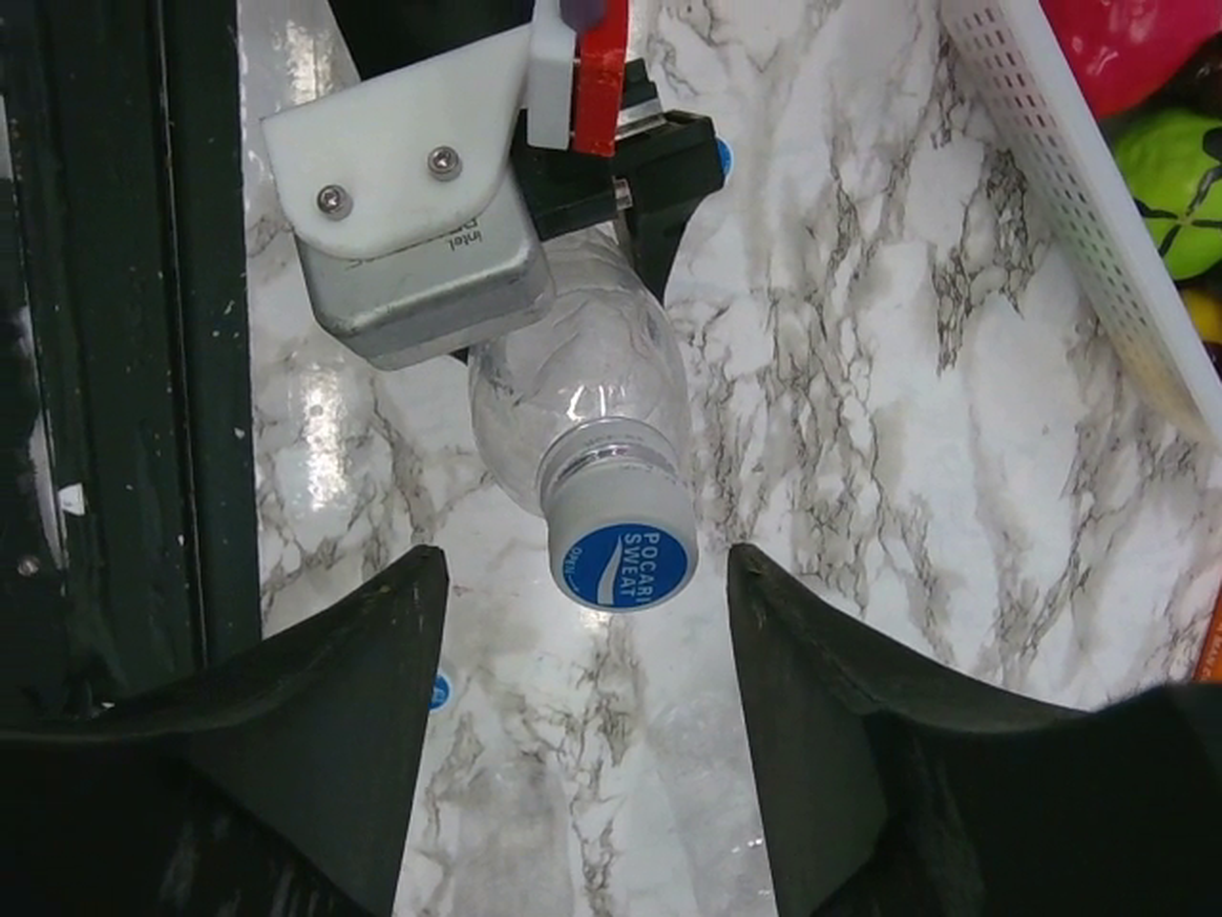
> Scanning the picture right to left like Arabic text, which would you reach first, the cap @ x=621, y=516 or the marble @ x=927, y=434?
the marble
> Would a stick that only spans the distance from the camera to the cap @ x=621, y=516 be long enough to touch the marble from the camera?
no
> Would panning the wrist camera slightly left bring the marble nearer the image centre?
no
